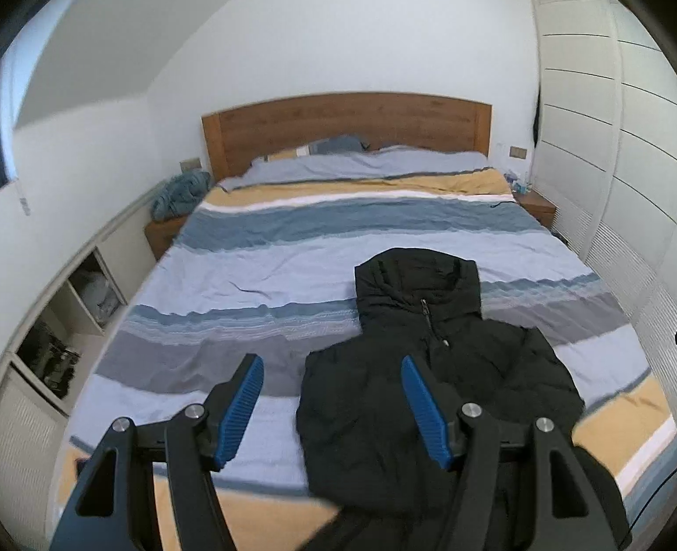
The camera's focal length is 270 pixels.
Prompt: the depth at pixel column 366, row 512? Roughly is fine. Spell it out.
Response: twenty-six centimetres

Prompt: How far off is the black hooded puffer jacket at pixel column 374, row 400 from whoever took this picture? Roughly is fine. Spell it out.
Response: thirty-six centimetres

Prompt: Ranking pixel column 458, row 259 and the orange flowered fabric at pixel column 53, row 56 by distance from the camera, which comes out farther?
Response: no orange flowered fabric in view

